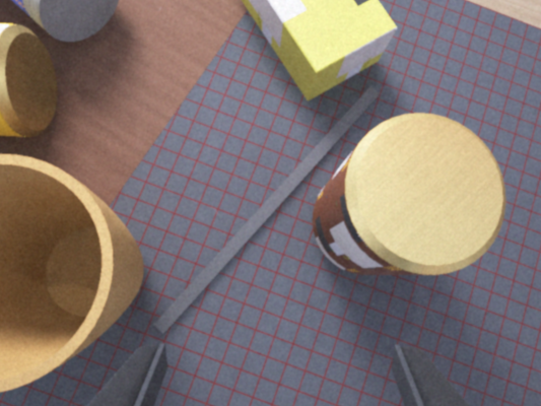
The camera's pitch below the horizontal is 80°.
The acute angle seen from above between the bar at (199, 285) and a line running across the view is 48°.
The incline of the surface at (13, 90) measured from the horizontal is 90°.
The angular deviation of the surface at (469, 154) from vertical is 90°.
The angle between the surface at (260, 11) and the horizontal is 90°.
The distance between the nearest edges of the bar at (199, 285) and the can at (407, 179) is 0.6 inches.
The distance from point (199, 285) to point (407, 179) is 6.1 inches.
